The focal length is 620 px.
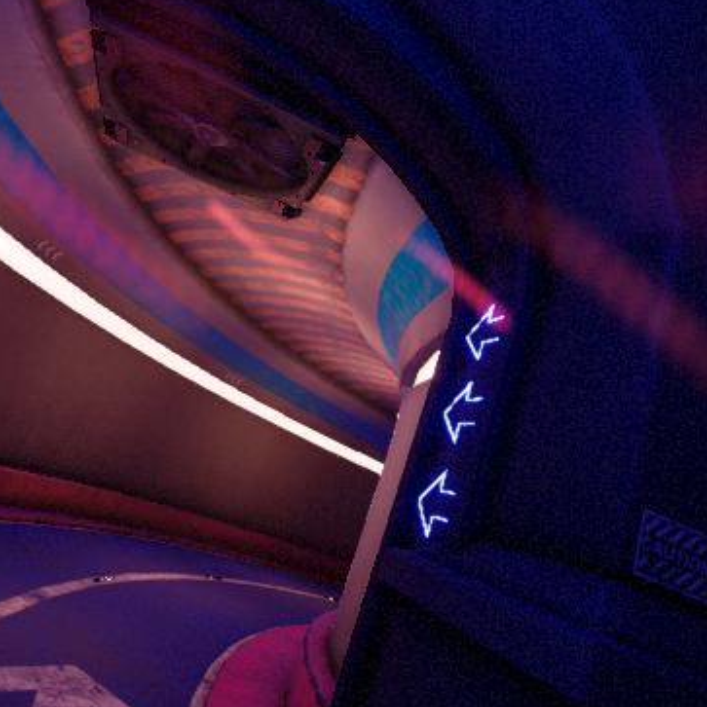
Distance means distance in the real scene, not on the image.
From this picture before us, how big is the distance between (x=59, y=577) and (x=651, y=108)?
18.7 meters

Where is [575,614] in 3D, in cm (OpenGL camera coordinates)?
(194, -222, -599)

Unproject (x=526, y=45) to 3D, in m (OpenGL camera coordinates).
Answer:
(2.44, 4.36, -8.26)

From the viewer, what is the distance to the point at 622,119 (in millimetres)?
7605

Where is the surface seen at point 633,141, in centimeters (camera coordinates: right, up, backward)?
(350, 268, -754)

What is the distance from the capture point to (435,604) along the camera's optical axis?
762 centimetres

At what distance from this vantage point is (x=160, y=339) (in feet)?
102

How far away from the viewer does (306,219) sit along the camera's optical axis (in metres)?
19.1

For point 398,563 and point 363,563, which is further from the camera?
point 363,563

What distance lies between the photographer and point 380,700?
8.61 metres

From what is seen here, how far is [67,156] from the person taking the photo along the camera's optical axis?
58.1 ft

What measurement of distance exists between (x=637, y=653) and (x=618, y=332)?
11.0ft

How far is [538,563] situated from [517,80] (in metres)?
6.45

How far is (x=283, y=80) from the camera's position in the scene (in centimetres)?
1183

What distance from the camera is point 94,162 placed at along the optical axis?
1815 cm

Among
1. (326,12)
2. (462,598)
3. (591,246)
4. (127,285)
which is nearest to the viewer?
(462,598)

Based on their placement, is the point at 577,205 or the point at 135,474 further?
the point at 135,474

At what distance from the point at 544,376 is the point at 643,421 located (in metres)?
2.07

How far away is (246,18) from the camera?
415 inches

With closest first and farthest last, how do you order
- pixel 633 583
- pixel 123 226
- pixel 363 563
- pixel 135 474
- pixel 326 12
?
1. pixel 633 583
2. pixel 326 12
3. pixel 363 563
4. pixel 123 226
5. pixel 135 474

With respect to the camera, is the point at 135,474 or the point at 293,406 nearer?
the point at 135,474

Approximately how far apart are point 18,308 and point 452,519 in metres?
19.6

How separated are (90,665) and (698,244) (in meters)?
13.2
